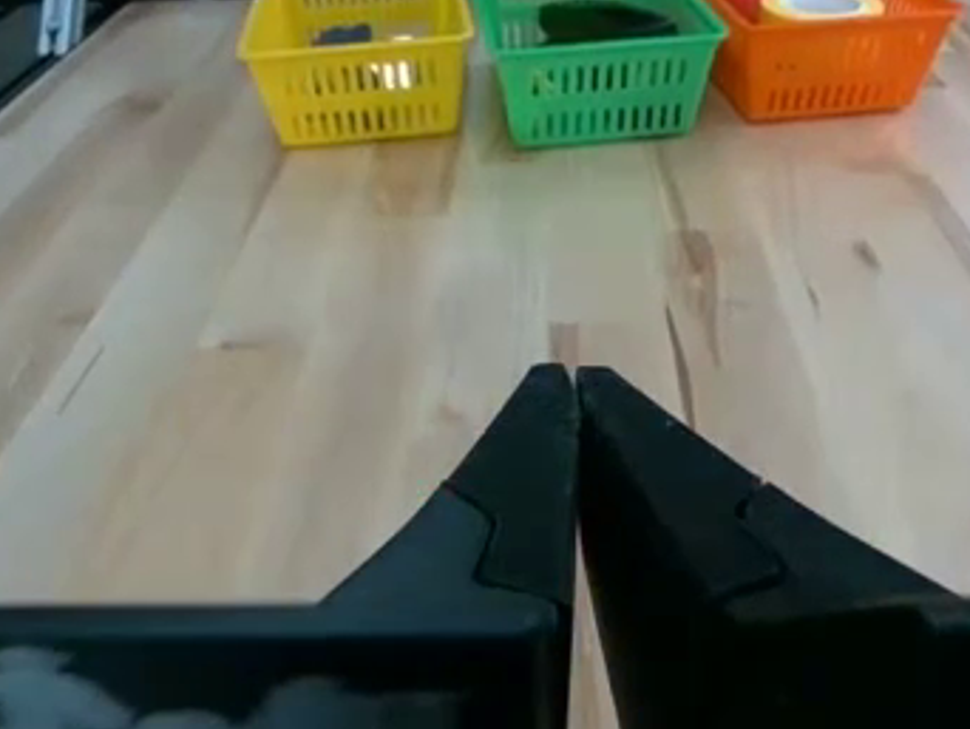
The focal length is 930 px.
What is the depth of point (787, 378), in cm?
30.7
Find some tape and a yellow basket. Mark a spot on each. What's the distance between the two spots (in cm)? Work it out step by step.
Tape: pixel (801, 4), depth ≈ 46.8 cm
Yellow basket: pixel (378, 89), depth ≈ 44.9 cm
Offset across the image ≈ 21.6 cm
Depth offset = 46.8 − 44.9 = 1.9 cm
Distance = √(offset across the image² + depth offset²) = √(21.6² + 1.9²) = 21.7 cm
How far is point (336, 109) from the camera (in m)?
0.452
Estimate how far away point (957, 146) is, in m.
0.439
